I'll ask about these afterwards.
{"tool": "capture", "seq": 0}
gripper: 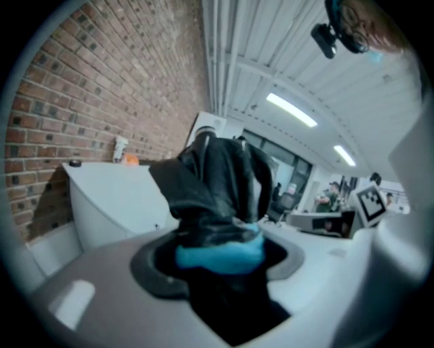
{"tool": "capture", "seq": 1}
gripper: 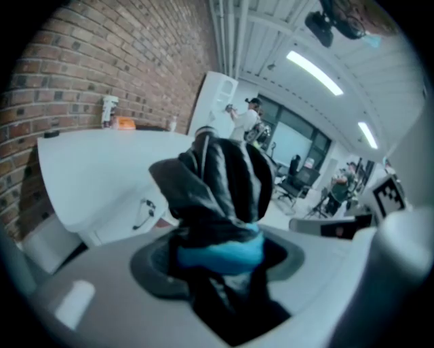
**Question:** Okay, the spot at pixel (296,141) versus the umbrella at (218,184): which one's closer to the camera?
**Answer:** the umbrella at (218,184)

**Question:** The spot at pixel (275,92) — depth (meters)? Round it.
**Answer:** approx. 2.2 m

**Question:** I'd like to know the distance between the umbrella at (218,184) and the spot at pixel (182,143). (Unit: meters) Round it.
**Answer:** approx. 0.6 m

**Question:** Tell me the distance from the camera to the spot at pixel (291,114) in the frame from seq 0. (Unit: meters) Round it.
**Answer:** approx. 2.1 m

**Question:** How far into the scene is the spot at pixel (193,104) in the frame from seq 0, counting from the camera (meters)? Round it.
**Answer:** approx. 1.5 m

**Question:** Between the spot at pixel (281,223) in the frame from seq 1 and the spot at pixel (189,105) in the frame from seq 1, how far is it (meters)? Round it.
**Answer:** approx. 2.4 m

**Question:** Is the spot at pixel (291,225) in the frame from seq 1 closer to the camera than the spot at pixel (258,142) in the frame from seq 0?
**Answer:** yes

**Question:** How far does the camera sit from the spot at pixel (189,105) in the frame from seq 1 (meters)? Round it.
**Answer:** approx. 1.4 m

